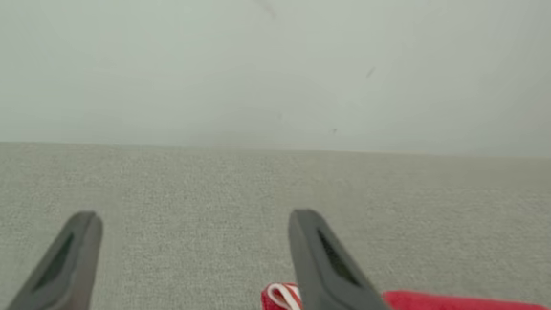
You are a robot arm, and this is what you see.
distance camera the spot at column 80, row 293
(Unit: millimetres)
79 mm
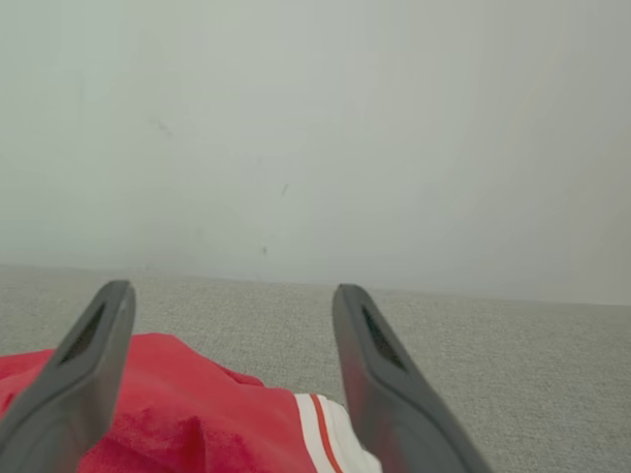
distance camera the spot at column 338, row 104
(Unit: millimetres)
614 mm
